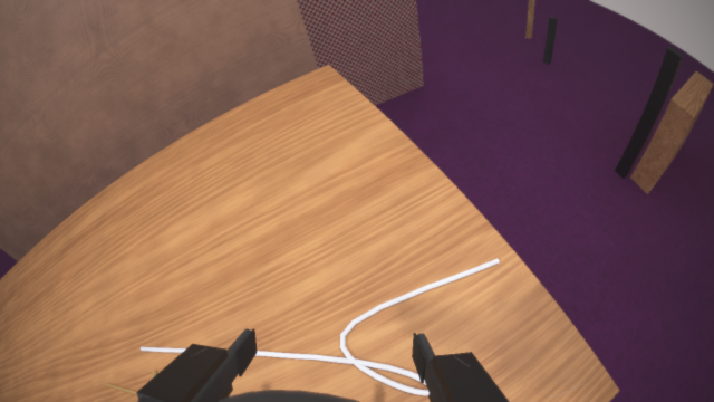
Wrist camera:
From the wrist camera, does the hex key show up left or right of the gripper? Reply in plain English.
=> To center on the hex key, the arm must translate left.
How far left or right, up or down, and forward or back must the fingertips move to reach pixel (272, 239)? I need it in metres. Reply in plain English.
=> I can touch pixel (272, 239) with my fingertips by moving 0.069 m to the left, 0.026 m up and 0.159 m forward.
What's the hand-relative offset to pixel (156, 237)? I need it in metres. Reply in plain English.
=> To touch pixel (156, 237), the robot must shift its gripper 0.232 m to the left, 0.018 m up and 0.193 m forward.
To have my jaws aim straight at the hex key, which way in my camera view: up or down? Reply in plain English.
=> Pointing the TCP at the hex key means moving it in the image down.
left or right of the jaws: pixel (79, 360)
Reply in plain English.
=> Horizontally, pixel (79, 360) is offset from the gripper to the left.
